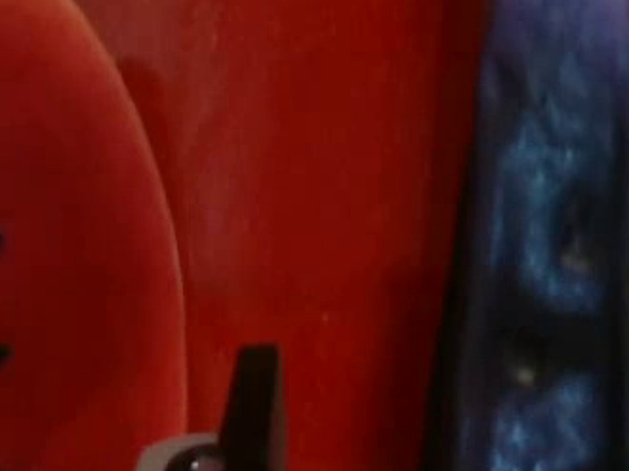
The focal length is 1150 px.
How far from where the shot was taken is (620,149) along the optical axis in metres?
0.203

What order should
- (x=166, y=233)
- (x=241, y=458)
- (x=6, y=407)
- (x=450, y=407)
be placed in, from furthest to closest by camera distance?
(x=166, y=233) → (x=450, y=407) → (x=6, y=407) → (x=241, y=458)

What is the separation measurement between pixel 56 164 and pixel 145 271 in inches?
1.19

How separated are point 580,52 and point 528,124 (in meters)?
0.016

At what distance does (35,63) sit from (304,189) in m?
0.066

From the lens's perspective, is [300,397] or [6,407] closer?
[6,407]

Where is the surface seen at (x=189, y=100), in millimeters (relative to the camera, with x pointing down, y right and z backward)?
(-29, -26, -243)

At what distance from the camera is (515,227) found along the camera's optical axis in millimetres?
204

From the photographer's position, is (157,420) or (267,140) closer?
(157,420)

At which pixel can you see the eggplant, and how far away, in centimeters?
[557,193], 20.3 centimeters

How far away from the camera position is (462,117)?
0.779 feet

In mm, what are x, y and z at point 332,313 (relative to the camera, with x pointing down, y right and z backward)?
(16, 4, -238)

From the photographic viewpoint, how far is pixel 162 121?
0.243 meters

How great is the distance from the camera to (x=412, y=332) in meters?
0.236

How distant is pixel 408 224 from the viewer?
9.35 inches

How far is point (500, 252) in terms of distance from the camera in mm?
205

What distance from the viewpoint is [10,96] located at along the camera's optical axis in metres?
0.191

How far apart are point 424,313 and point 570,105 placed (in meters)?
0.056
